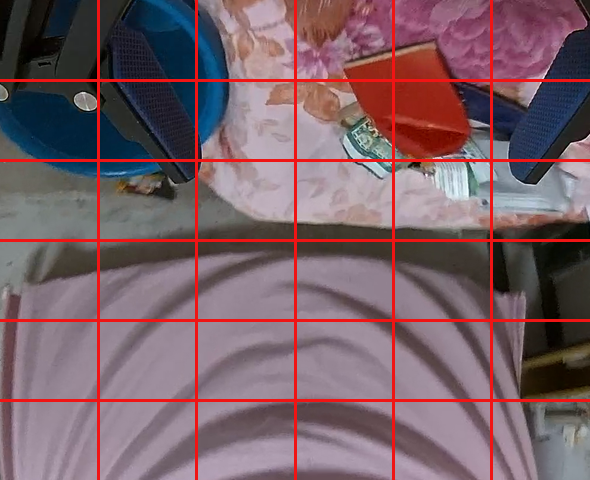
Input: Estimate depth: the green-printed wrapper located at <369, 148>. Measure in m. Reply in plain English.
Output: The depth at the green-printed wrapper located at <369, 148> is 0.279 metres.
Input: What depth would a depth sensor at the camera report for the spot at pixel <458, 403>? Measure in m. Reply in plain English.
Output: The photo places the spot at pixel <458, 403> at a depth of 0.980 metres.
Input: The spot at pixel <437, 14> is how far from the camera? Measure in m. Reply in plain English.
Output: Seen from the camera, the spot at pixel <437, 14> lies at a depth of 0.170 metres.
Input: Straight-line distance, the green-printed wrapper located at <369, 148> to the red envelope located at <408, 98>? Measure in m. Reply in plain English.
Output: From the green-printed wrapper located at <369, 148> to the red envelope located at <408, 98> it is 0.074 metres.
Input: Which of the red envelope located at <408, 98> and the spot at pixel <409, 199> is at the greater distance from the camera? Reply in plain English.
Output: Comparing how far the red envelope located at <408, 98> and the spot at pixel <409, 199> are from the camera, the farther is the spot at pixel <409, 199>.
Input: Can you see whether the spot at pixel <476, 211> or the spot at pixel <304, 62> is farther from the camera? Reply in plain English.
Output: Comparing how far the spot at pixel <476, 211> and the spot at pixel <304, 62> are from the camera, the farther is the spot at pixel <476, 211>.
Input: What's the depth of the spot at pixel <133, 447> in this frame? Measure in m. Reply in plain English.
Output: The spot at pixel <133, 447> has a depth from the camera of 0.872 metres.
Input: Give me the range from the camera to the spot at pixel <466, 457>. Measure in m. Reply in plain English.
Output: From the look of it, the spot at pixel <466, 457> is 0.938 metres from the camera.
